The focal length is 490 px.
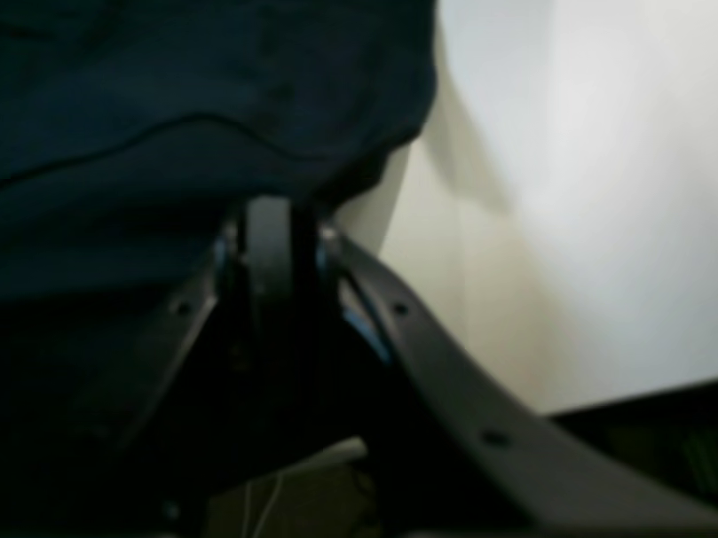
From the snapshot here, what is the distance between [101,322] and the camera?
0.543 feet

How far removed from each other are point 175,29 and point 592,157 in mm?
210

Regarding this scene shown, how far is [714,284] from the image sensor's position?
0.799ft

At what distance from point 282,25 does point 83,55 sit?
0.299 feet

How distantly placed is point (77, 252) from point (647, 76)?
296mm

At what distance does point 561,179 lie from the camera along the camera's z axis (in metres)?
0.248

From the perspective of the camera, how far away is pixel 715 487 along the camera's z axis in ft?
3.028

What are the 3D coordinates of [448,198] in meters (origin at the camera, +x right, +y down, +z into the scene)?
(0.040, -0.033, 0.234)

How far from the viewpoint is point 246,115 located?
0.204 metres

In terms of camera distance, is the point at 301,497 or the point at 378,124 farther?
the point at 301,497

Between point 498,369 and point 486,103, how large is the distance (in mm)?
134

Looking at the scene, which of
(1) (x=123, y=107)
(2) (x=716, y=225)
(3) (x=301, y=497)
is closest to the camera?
(1) (x=123, y=107)

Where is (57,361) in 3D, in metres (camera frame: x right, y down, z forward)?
(-0.107, 0.033, 0.159)

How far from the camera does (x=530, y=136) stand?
0.254 metres

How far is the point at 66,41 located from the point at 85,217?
9.3 cm

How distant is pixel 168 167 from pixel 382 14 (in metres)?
0.130

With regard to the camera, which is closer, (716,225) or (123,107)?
(123,107)

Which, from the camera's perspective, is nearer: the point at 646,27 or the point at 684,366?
the point at 684,366

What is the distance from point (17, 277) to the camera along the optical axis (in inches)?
6.32

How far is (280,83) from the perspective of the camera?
21.4 centimetres

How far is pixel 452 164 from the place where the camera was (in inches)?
9.48

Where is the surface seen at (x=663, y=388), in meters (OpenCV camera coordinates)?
(0.127, 0.051, 0.222)

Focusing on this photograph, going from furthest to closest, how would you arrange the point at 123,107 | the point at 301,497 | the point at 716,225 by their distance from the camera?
the point at 301,497 > the point at 716,225 > the point at 123,107
